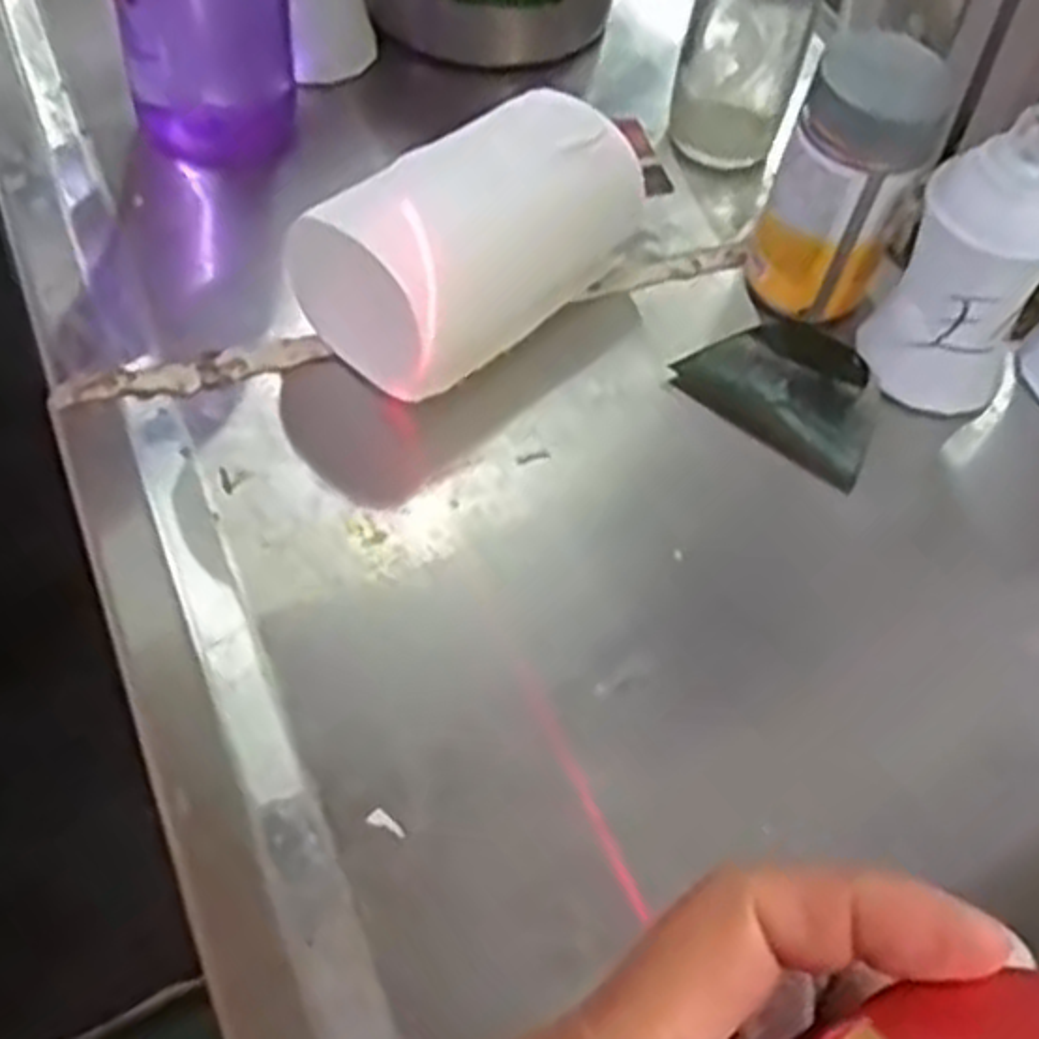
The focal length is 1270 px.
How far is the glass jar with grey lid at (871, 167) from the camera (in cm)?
50.1
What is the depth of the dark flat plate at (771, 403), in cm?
50.7
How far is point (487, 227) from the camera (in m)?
0.47
